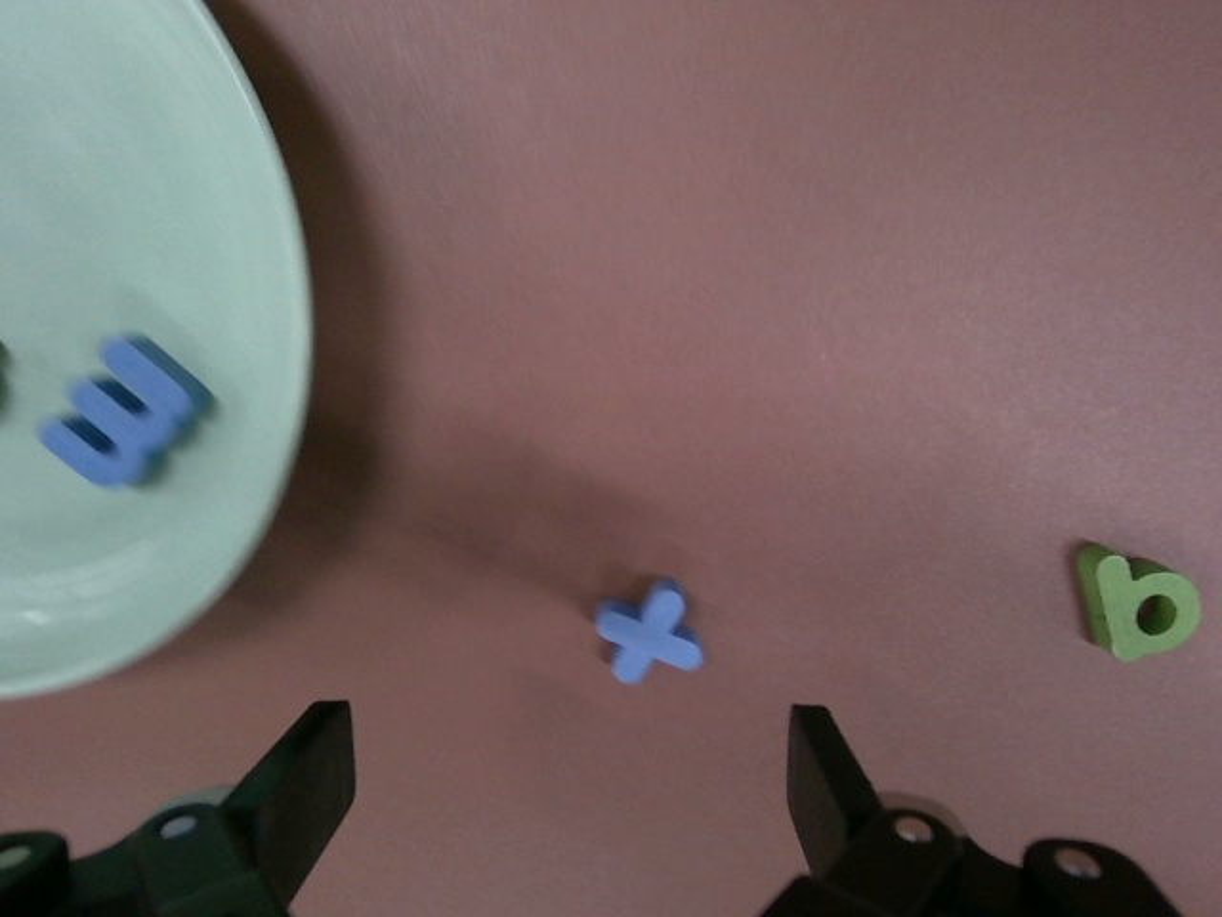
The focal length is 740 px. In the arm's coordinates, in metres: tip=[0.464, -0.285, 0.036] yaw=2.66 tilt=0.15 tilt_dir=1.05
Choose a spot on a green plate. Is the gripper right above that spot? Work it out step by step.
Green plate: pixel (132, 230)
Going straight down, the gripper lands at: (580, 653)
Error right in the image ≈ -0.102 m
Error up in the image ≈ 0.115 m
Image right, in the arm's axes = (cos(yaw), sin(yaw)) = (cos(2.66), sin(2.66)) = (-0.886, 0.463)
Image up, in the arm's axes = (-sin(yaw), cos(yaw)) = (-0.463, -0.886)
Move = error right × image right + error up × image up = -0.102 × (-0.886, 0.463) + 0.115 × (-0.463, -0.886) = (0.037, -0.149) m
New position = tip + move = (0.464, -0.285) + (0.037, -0.149) = (0.501, -0.434) m
Distance to move = √(0.037² + (-0.149)²) = 0.154 m
Lined up (within 0.02 m)? 0.154 ≥ 0.02, so no
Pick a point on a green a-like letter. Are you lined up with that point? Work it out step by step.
Green a-like letter: pixel (1138, 602)
Going straight down, the gripper lands at: (580, 653)
Error right in the image ≈ 0.148 m
Error up in the image ≈ 0.017 m
Image right, in the arm's axes = (cos(yaw), sin(yaw)) = (cos(2.66), sin(2.66)) = (-0.886, 0.463)
Image up, in the arm's axes = (-sin(yaw), cos(yaw)) = (-0.463, -0.886)
Move = error right × image right + error up × image up = 0.148 × (-0.886, 0.463) + 0.017 × (-0.463, -0.886) = (-0.139, 0.053) m
New position = tip + move = (0.464, -0.285) + (-0.139, 0.053) = (0.325, -0.232) m
Distance to move = √((-0.139)² + 0.053²) = 0.149 m
Lined up (within 0.02 m)? 0.149 ≥ 0.02, so no
